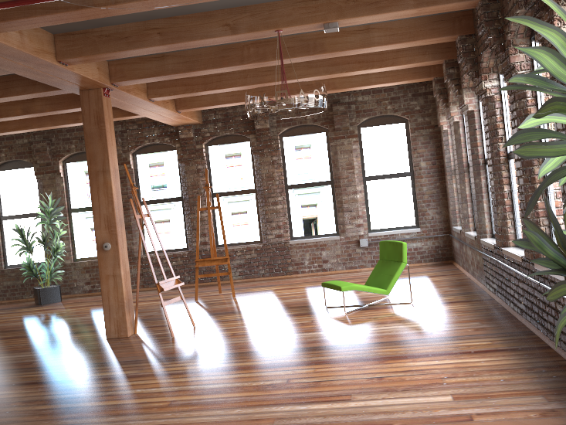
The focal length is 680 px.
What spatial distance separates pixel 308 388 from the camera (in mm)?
5363

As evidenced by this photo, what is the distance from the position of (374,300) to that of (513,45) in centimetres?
414

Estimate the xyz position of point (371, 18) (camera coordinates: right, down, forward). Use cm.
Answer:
(85, -186, 659)

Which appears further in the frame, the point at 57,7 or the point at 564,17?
the point at 57,7

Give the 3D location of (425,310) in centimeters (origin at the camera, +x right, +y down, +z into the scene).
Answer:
(168, 116, 817)

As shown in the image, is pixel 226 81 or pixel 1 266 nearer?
pixel 226 81

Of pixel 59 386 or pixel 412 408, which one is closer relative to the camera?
pixel 412 408

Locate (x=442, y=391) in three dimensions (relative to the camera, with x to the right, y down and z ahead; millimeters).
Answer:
(1145, 1281, 4944)

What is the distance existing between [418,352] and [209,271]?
24.6 ft

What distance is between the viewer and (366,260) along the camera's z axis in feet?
42.1

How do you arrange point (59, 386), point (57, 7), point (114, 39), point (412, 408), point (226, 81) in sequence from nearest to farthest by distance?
point (412, 408)
point (57, 7)
point (59, 386)
point (114, 39)
point (226, 81)

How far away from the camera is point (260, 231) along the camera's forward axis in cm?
1319

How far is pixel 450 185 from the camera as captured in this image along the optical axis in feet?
39.8

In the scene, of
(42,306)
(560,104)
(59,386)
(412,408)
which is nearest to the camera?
(560,104)

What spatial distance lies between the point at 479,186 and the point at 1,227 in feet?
31.5

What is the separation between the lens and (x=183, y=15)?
263 inches

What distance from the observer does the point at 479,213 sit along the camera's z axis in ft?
30.3

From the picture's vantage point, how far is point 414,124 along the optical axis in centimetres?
1260

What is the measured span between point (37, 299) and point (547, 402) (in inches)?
410

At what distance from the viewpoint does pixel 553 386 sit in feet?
15.7

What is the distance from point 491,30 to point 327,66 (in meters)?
3.38

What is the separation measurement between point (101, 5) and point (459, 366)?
413 cm

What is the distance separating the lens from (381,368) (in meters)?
5.72
